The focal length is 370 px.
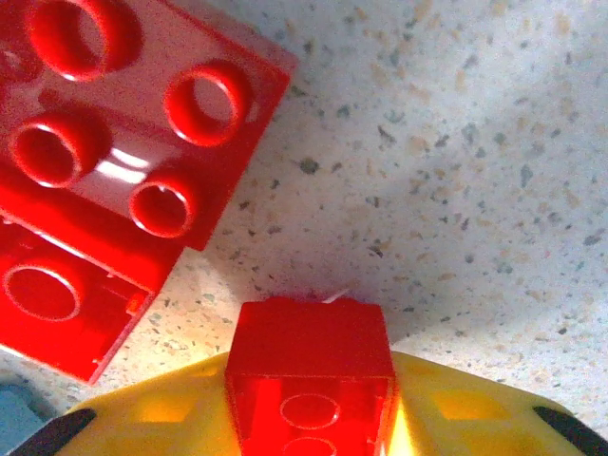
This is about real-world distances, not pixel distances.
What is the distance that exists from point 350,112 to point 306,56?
0.012 meters

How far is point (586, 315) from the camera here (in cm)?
9.0

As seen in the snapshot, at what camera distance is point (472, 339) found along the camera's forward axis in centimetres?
9.5

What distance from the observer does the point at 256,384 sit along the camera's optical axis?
0.246 feet

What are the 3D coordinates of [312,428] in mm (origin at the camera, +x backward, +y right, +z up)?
(-80, 1, -43)

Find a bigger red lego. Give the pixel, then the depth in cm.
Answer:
(133, 114), 4.8 cm

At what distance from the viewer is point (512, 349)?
0.317ft

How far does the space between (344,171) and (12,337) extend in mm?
69

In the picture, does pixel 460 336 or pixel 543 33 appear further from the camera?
pixel 460 336

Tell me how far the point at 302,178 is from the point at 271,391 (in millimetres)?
44

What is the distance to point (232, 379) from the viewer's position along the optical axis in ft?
0.239

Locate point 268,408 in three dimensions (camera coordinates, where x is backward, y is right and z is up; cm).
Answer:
(-7.8, -0.8, -3.7)

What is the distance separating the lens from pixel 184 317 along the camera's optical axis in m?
0.095

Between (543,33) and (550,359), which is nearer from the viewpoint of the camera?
(543,33)

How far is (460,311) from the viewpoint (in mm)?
91

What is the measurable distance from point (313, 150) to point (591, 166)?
53 mm

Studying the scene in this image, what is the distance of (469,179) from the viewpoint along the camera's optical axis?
0.239 ft

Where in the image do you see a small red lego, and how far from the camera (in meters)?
(309,356), 0.076 meters
